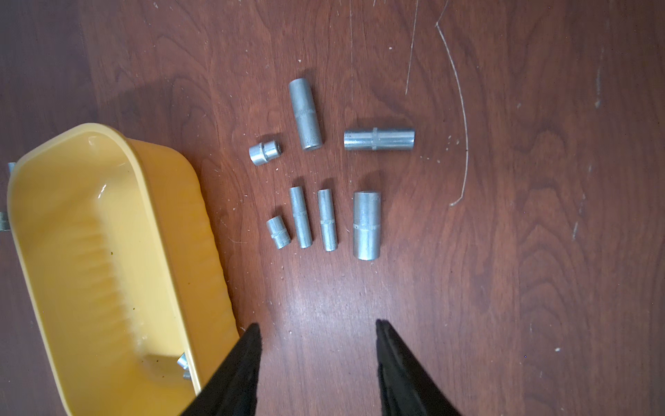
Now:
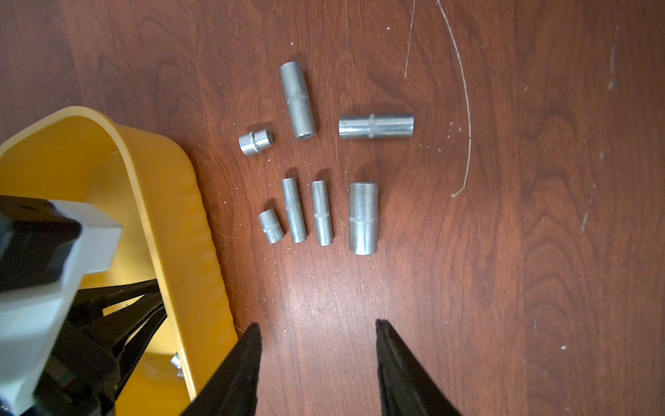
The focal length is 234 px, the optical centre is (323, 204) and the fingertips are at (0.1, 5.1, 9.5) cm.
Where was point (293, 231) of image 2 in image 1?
[299, 237]
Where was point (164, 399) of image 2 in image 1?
[169, 401]
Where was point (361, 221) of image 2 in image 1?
[365, 228]
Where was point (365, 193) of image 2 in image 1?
[369, 202]
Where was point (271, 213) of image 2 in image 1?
[279, 219]
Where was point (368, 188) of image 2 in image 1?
[371, 197]
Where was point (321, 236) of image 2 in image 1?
[327, 242]
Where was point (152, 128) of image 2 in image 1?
[165, 138]
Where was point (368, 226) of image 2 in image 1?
[371, 232]
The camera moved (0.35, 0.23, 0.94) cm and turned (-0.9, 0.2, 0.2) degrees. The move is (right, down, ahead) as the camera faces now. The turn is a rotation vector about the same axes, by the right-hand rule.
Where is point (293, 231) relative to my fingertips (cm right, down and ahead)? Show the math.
Match in image 1: (299, 237)
Lens distortion: small
With the camera's turn undone = (299, 237) rotated by (0.9, -0.2, -0.2) degrees = (298, 233)
Disparity in x = 298 − 293 = 5 px, too small to triangulate
Estimated depth ≈ 17.9 cm
Right of the camera ≈ -2.3 cm
Down from the camera ≈ 1.9 cm
Offset = (right, down, depth) − fingertips = (-2.3, 1.9, 17.9) − (0.1, 5.1, 9.5) = (-2.4, -3.2, 8.4) cm
Between the fingers? no
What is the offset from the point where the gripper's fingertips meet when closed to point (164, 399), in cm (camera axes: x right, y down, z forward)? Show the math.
Match in image 1: (169, 401)
Lens distortion: small
With the camera's turn undone = (169, 401) rotated by (0.9, -0.2, -0.2) degrees = (171, 396)
Disparity in x = 171 − 164 = 7 px, too small to triangulate
Estimated depth ≈ 22.5 cm
Right of the camera ≈ -15.3 cm
Down from the camera ≈ 17.6 cm
Offset = (right, down, depth) − fingertips = (-15.3, 17.6, 22.5) − (0.1, 5.1, 9.5) = (-15.4, 12.5, 13.0) cm
Between the fingers? no
